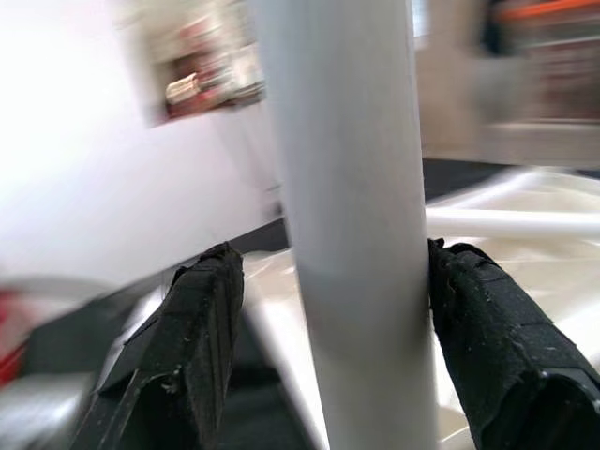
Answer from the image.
### Work out how far the spot at pixel [346, 148] is from the camera's viewpoint. Tell me briefly.
I'd estimate 7.6 cm.

### What's the z-distance of the leg at pixel [347, 234] from the camera? Tell me briefly.
I'd say 8.0 cm.

### What's the depth of the spot at pixel [446, 296] in this frame? Tell me briefly.
The spot at pixel [446, 296] sits about 8.3 cm away.

### Compute the depth of the spot at pixel [228, 262] in camera coordinates. Tell me briefly.
Estimated at 9.6 cm.

### Determine the distance from the leg at pixel [347, 234] to the spot at pixel [446, 296]. Tell me briefly.
Somewhere around 2.6 cm.

